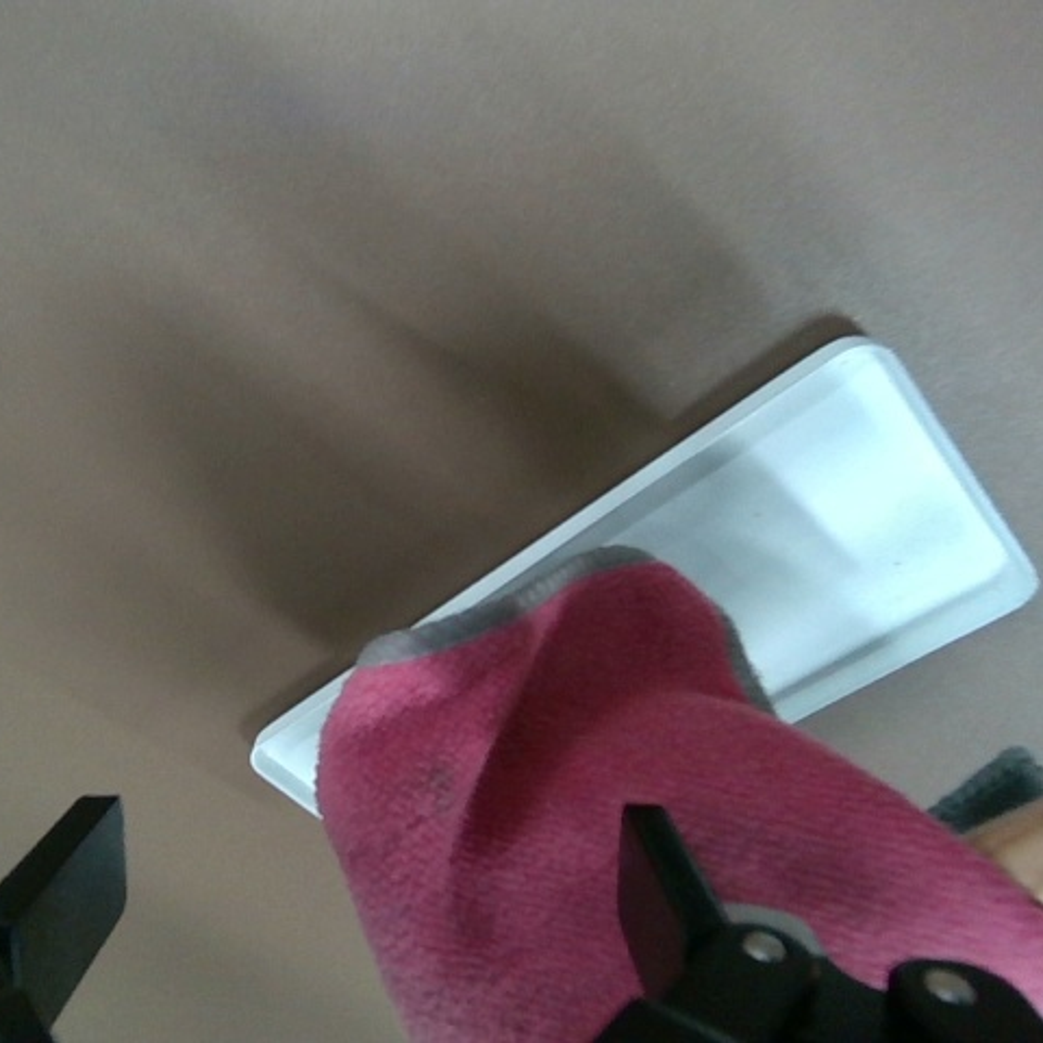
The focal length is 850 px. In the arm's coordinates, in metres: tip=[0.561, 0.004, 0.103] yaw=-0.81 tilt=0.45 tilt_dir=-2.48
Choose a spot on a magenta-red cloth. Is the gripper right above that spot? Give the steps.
Magenta-red cloth: at (485, 761)
Spot straight below the gripper: (391, 684)
Error right in the image ≈ 0.024 m
Error up in the image ≈ -0.007 m
Image right, in the arm's axes = (cos(yaw), sin(yaw)) = (cos(-0.81), sin(-0.81)) = (0.689, -0.724)
Image up, in the arm's axes = (-sin(yaw), cos(yaw)) = (0.724, 0.689)
Move = error right × image right + error up × image up = 0.024 × (0.689, -0.724) + (-0.007) × (0.724, 0.689) = (0.011, -0.022) m
Goal = tip + move = (0.561, 0.004) + (0.011, -0.022) = (0.572, -0.018) m
Distance to move = √(0.011² + (-0.022)²) = 0.025 m
Lined up (within 0.02 m)? 0.025 ≥ 0.02, so no
